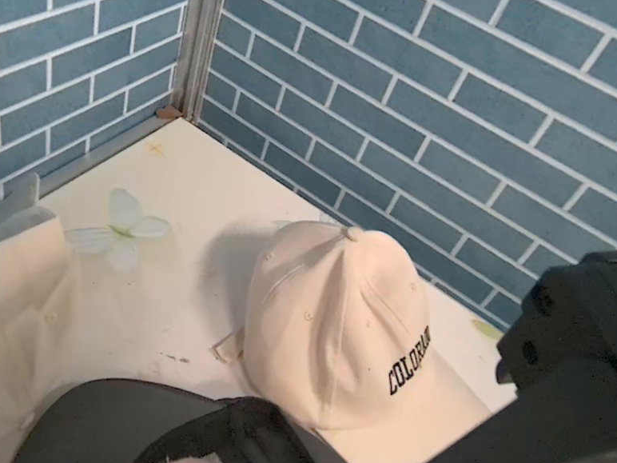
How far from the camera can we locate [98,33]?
0.55m

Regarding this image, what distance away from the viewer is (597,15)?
0.51 meters

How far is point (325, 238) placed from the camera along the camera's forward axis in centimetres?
49.2

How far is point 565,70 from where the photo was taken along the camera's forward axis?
545mm

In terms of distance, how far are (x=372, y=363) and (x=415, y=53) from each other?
0.32 m

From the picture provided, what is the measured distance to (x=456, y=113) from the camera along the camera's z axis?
2.005ft

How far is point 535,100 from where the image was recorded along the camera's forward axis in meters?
0.57

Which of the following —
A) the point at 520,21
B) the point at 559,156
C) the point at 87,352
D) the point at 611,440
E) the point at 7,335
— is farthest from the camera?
the point at 559,156

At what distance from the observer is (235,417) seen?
411mm

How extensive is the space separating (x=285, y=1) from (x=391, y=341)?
389 millimetres

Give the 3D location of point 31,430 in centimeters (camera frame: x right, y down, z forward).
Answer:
(-20.8, 13.9, 38.5)

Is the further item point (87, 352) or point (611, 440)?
point (87, 352)

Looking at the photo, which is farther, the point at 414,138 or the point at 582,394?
the point at 414,138

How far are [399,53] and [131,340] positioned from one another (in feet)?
1.32

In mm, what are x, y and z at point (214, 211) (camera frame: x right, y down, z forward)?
(-114, -21, 616)

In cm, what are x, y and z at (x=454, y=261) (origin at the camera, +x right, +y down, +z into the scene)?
(17.6, 3.4, 70.8)

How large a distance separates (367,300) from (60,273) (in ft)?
0.83

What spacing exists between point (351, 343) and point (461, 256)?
0.29 m

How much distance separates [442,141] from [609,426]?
21.55 inches

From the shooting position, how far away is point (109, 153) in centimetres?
61.6

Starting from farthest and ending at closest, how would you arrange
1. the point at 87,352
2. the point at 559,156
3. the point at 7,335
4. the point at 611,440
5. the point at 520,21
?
1. the point at 559,156
2. the point at 520,21
3. the point at 87,352
4. the point at 7,335
5. the point at 611,440

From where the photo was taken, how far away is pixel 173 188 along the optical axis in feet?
2.03

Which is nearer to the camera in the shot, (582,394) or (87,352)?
(582,394)
